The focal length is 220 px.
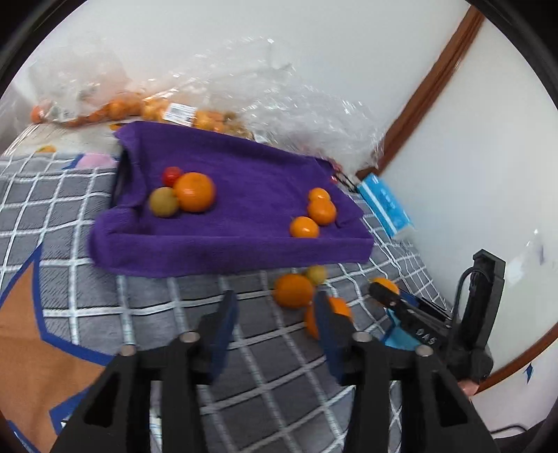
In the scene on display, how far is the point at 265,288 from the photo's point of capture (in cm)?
19.2

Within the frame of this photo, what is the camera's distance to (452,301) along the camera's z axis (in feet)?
1.53

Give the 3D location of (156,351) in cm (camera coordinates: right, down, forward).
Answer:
(-4.7, 4.3, 6.7)

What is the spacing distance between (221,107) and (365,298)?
404mm

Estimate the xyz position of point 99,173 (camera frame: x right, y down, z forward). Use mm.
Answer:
(-195, -76, 168)

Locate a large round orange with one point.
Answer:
(194, 192)

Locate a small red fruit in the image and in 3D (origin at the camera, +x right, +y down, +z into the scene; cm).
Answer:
(172, 175), at (-10.8, -7.0, 19.7)

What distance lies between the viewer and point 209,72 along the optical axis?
28.3 cm

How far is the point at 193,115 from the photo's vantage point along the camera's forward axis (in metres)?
0.30

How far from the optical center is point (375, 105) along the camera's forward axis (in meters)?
0.51

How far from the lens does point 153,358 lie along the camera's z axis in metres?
0.06

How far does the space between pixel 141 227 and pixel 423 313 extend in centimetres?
27.7

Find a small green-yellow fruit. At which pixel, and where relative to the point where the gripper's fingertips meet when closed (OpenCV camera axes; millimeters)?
(163, 201), offset (-98, -70, 36)

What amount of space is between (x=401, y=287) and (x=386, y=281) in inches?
3.55

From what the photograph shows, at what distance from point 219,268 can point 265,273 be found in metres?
0.05

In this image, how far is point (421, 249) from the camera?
57.0 centimetres

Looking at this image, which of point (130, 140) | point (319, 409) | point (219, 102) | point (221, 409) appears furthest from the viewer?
point (219, 102)

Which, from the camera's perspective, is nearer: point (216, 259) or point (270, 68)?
point (216, 259)

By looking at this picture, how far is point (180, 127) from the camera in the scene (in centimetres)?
24.4

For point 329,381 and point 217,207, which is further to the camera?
point 217,207
